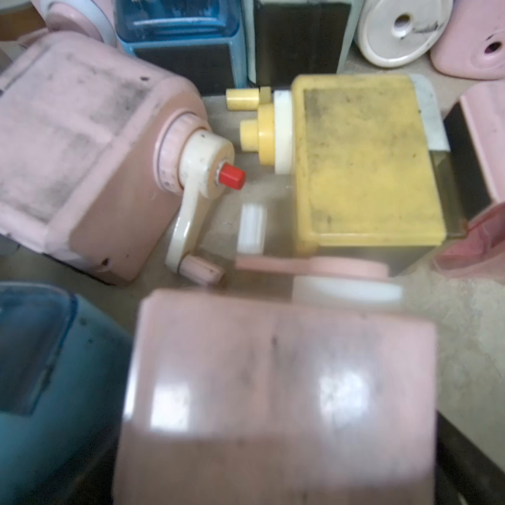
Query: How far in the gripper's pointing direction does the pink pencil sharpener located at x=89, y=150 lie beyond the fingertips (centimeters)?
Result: 3.5 cm in the pointing direction.
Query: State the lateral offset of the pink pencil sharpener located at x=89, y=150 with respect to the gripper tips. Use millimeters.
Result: 63 mm left or so.
